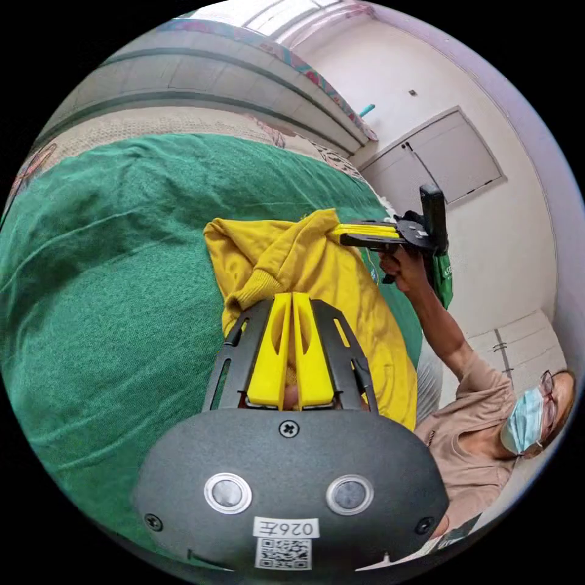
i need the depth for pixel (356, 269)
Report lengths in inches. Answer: 10.3
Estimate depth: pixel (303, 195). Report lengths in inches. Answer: 12.0
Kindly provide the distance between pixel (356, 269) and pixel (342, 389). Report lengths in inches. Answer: 9.0
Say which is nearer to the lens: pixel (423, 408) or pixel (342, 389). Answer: pixel (342, 389)
